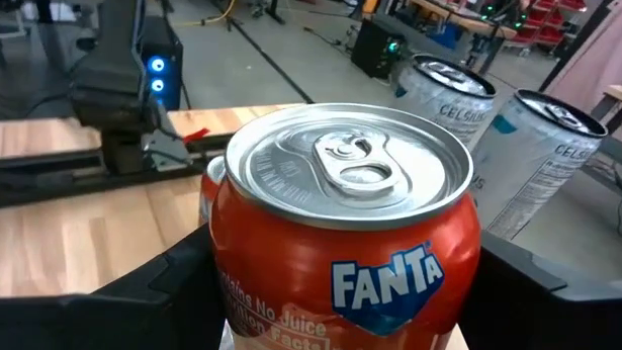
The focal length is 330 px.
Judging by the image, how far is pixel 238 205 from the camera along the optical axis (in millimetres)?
72

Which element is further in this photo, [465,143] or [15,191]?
[15,191]

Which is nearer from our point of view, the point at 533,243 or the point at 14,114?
the point at 14,114

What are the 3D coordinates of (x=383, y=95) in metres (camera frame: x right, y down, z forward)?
(0.671, -0.732, 3.019)

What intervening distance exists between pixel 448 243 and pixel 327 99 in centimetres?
266.2

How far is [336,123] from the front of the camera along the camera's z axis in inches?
3.51

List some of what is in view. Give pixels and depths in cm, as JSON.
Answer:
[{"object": "red-orange Fanta can", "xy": [346, 248], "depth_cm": 6.3}]

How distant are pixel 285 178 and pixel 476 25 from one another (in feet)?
10.286

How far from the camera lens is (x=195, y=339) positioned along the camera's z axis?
0.241 ft

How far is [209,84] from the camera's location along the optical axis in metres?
2.388

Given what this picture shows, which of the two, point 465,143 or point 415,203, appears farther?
point 465,143

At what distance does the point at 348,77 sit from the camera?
3.142m

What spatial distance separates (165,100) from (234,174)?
1935mm

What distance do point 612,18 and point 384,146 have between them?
455.3cm

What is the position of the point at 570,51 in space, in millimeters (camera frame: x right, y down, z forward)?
(2886, -1374, 3576)

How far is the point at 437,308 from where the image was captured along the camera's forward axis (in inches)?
2.70

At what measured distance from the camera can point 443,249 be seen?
6.7cm

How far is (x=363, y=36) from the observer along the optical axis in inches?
128.78
